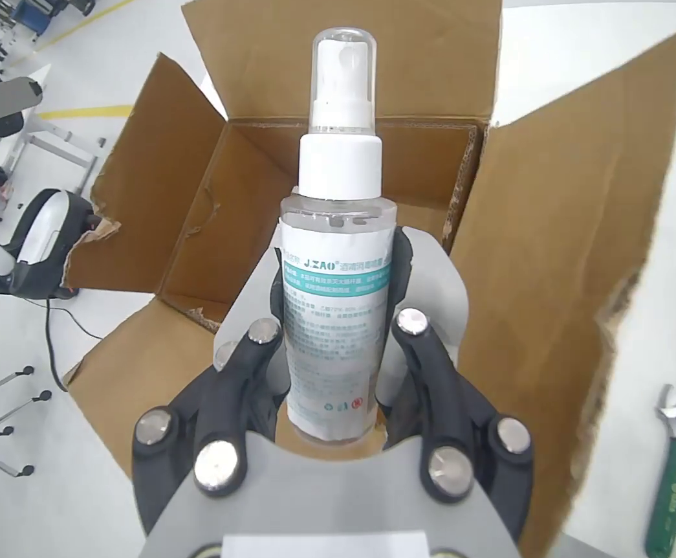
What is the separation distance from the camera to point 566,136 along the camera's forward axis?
0.153 m

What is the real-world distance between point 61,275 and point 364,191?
2.305 m

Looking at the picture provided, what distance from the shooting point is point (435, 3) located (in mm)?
182

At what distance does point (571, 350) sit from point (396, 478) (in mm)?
100

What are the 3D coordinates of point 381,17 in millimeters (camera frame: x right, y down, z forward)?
(31, -189, 205)

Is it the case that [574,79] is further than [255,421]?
Yes

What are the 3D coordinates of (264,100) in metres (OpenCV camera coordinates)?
(-0.080, -0.192, 0.320)

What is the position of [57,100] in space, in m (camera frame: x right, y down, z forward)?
(-2.857, -1.790, 2.875)

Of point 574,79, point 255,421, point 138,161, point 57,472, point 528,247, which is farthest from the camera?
point 57,472

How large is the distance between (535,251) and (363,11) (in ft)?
0.684

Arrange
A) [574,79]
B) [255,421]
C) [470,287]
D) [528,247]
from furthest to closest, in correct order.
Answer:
[574,79]
[470,287]
[528,247]
[255,421]

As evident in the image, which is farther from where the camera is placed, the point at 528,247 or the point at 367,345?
the point at 528,247

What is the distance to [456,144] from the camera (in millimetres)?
257

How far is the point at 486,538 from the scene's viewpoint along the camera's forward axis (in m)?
0.052

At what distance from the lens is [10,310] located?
223.8cm

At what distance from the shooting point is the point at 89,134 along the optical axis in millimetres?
2337

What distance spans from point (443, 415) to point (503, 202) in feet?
0.517

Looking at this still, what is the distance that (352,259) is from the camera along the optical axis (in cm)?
9.6

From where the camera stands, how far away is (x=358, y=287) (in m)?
0.100

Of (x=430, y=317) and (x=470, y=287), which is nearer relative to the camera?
(x=430, y=317)

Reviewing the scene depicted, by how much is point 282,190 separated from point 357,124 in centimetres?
38.4

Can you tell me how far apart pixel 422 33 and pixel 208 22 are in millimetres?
223

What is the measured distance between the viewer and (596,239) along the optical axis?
12.2cm
